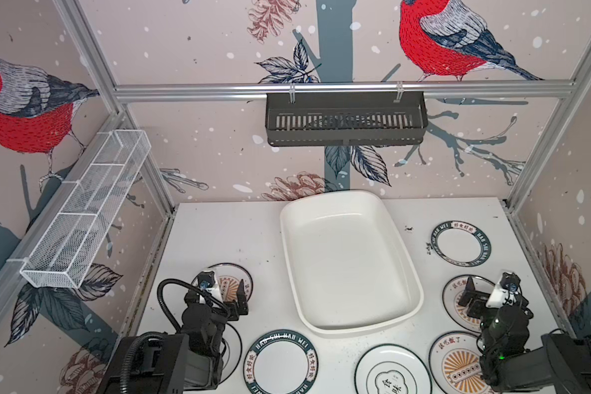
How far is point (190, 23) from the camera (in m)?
0.82
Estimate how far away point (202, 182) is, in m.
1.21
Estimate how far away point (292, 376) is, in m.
0.86
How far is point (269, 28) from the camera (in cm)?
86.1
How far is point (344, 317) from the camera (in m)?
0.95
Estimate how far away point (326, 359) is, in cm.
89.6
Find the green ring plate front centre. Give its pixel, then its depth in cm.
(281, 367), 88.2 cm
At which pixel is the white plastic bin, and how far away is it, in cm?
(350, 264), 108.0 cm
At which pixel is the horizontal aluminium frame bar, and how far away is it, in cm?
(263, 92), 93.0 cm
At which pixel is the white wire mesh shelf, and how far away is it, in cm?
(62, 257), 70.9 cm
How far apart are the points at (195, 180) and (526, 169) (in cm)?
107.8
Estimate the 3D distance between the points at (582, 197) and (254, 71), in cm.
90.1
